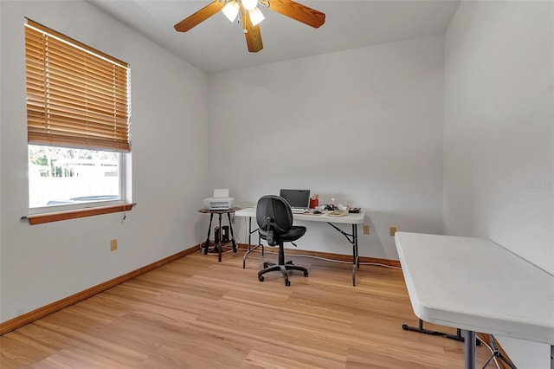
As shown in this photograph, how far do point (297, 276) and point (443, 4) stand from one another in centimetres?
294

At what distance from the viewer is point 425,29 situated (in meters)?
2.64

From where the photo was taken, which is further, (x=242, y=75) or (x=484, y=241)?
(x=242, y=75)

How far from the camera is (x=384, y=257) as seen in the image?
2.98 m

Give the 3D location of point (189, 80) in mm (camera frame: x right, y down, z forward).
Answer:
(-1222, -1439, 3459)

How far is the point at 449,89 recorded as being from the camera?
2.53 m

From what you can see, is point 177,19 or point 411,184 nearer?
point 177,19

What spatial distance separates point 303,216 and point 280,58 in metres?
2.14

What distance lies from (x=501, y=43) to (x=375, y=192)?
1810 mm

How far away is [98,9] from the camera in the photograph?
7.45 ft

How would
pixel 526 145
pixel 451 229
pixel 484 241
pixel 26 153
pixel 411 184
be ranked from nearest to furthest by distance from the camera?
pixel 526 145 < pixel 484 241 < pixel 26 153 < pixel 451 229 < pixel 411 184

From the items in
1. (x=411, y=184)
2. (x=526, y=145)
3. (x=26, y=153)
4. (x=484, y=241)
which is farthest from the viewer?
(x=411, y=184)

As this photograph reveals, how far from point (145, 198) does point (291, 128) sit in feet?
6.55

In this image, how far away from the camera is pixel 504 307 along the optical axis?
2.30 feet

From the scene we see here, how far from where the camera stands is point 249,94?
358cm

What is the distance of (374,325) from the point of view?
71.3 inches

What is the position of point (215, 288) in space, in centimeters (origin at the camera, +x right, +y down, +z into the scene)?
(-59, 100, 241)

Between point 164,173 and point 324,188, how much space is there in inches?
79.5

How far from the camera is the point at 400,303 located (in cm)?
212

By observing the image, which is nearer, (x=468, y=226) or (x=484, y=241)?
(x=484, y=241)

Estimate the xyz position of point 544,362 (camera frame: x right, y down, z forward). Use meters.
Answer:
(1.16, 0.77, 1.08)

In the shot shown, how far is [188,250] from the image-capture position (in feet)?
11.3

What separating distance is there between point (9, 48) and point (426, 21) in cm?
349
